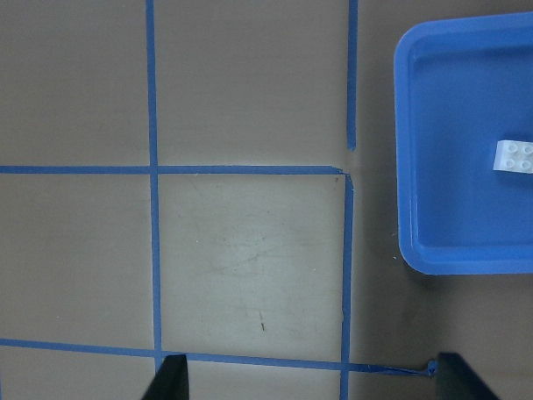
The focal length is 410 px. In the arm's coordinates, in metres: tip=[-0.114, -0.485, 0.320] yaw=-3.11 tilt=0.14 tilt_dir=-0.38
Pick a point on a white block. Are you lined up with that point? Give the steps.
White block: pixel (515, 157)
Going straight down, the gripper lands at: (330, 244)
Gap right in the picture ≈ 0.195 m
Gap up in the picture ≈ 0.095 m
Picture right, in the arm's axes = (cos(yaw), sin(yaw)) = (cos(-3.11), sin(-3.11)) = (-1.000, -0.032)
Picture up, in the arm's axes = (-sin(yaw), cos(yaw)) = (0.032, -1.000)
Move = gap right × picture right + gap up × picture up = 0.195 × (-1.000, -0.032) + 0.095 × (0.032, -1.000) = (-0.192, -0.101) m
Goal = tip + move = (-0.114, -0.485) + (-0.192, -0.101) = (-0.306, -0.586) m
Length of the move = √((-0.192)² + (-0.101)²) = 0.217 m
Lined up (within 0.02 m)? 0.217 ≥ 0.02, so no
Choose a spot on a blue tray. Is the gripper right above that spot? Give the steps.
Blue tray: pixel (478, 79)
Going straight down, the gripper lands at: (330, 244)
Gap right in the picture ≈ 0.163 m
Gap up in the picture ≈ 0.182 m
Picture right, in the arm's axes = (cos(yaw), sin(yaw)) = (cos(-3.11), sin(-3.11)) = (-1.000, -0.032)
Picture up, in the arm's axes = (-sin(yaw), cos(yaw)) = (0.032, -1.000)
Move = gap right × picture right + gap up × picture up = 0.163 × (-1.000, -0.032) + 0.182 × (0.032, -1.000) = (-0.157, -0.187) m
Goal = tip + move = (-0.114, -0.485) + (-0.157, -0.187) = (-0.271, -0.672) m
Length of the move = √((-0.157)² + (-0.187)²) = 0.244 m
Lined up (within 0.02 m)? 0.244 ≥ 0.02, so no
